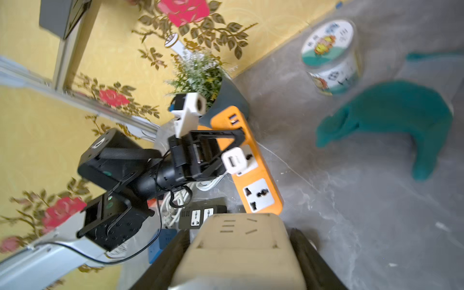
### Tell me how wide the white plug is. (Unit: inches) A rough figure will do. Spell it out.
One inch

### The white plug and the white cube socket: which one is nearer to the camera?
The white cube socket

